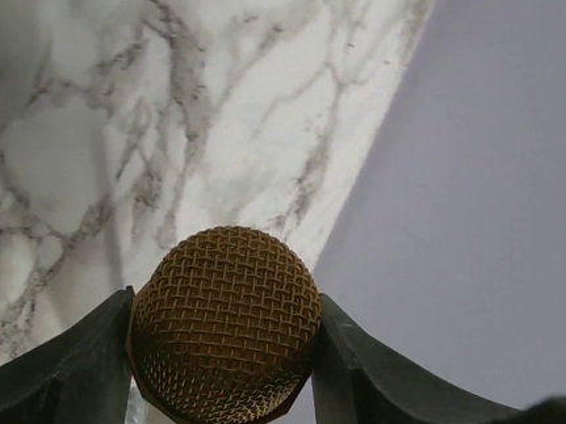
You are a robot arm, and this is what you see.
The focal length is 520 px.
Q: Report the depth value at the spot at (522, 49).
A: 315 millimetres.
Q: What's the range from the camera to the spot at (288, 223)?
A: 374 millimetres.
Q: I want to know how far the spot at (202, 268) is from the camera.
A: 120 millimetres.
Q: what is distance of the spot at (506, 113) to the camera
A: 339 millimetres.
